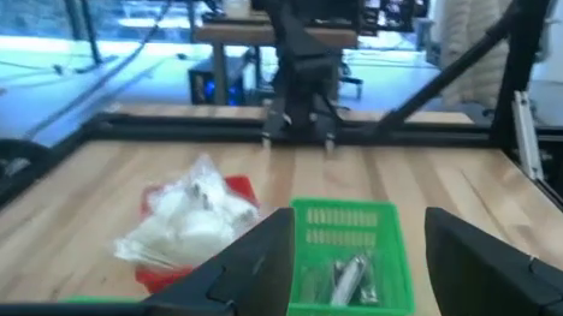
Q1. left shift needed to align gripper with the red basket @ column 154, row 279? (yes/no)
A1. Yes.

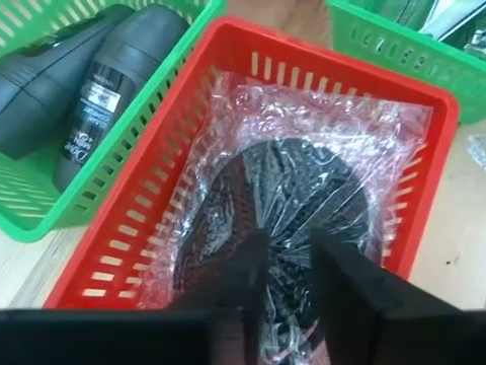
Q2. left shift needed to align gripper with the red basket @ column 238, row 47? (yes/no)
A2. Yes.

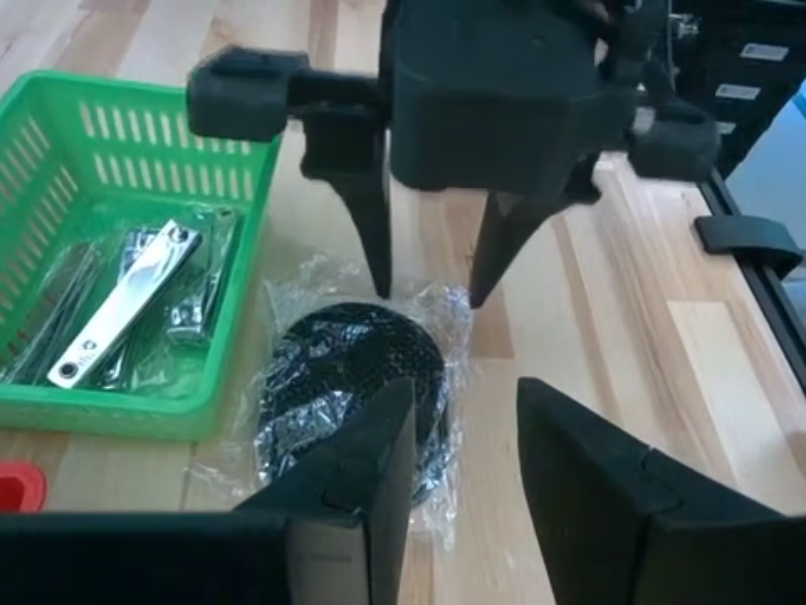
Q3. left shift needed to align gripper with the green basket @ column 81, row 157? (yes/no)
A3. Yes.

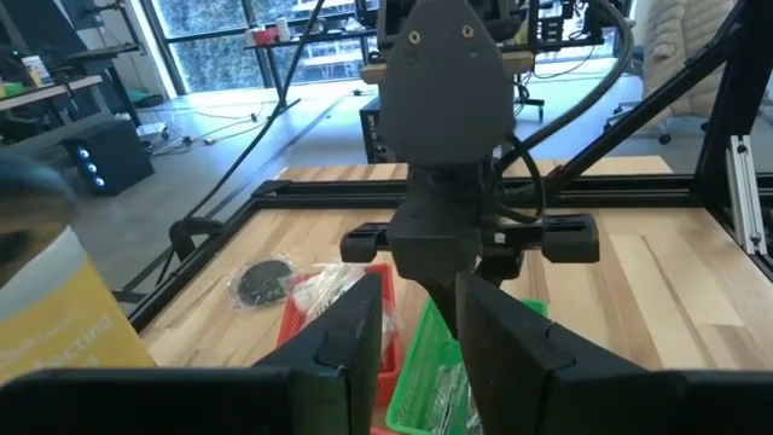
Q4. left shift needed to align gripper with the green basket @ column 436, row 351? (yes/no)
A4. No.

